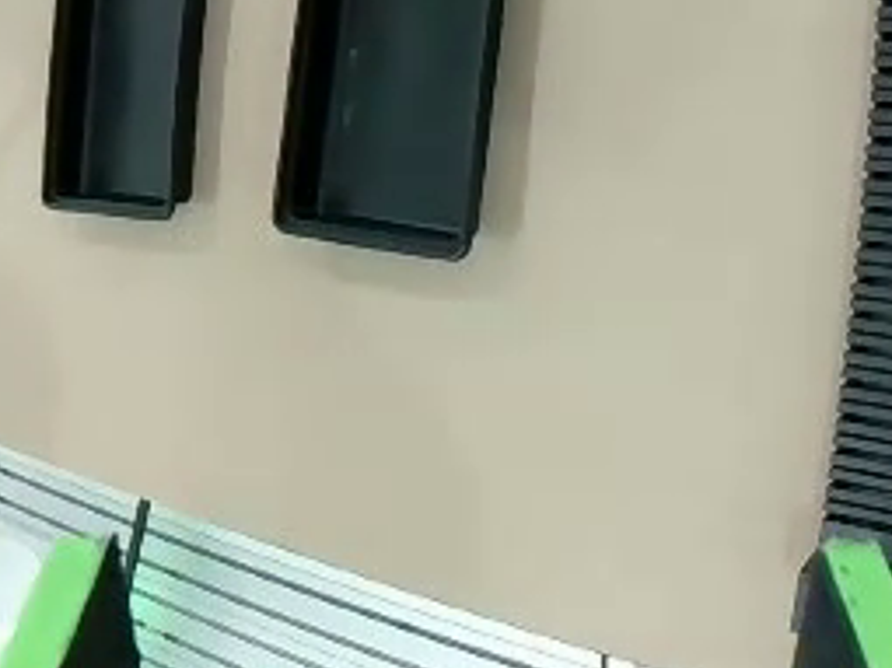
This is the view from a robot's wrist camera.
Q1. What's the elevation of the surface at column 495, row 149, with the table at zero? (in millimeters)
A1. 0 millimeters.

